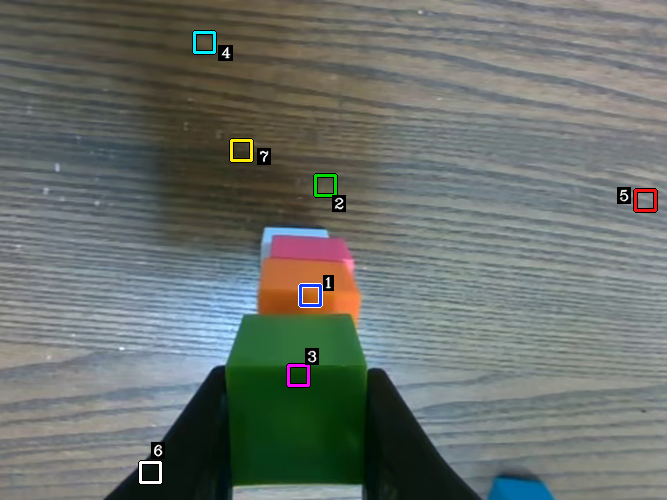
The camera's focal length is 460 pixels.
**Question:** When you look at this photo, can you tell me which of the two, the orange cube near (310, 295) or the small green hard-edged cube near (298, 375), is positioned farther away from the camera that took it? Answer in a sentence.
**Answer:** The orange cube is the farther one.

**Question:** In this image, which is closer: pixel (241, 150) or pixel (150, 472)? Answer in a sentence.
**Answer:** Pixel (150, 472) sits closer.

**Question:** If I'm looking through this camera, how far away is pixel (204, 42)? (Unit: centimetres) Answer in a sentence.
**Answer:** It's roughly 16.8 cm from the lens.

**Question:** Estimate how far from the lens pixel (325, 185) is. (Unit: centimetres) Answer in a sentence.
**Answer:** I'd estimate 18.6 cm.

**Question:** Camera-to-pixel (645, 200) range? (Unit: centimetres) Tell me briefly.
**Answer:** Roughly 20.1 cm.

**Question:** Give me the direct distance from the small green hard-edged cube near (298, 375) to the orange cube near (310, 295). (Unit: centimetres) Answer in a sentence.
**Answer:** It comes to 3.9 cm.

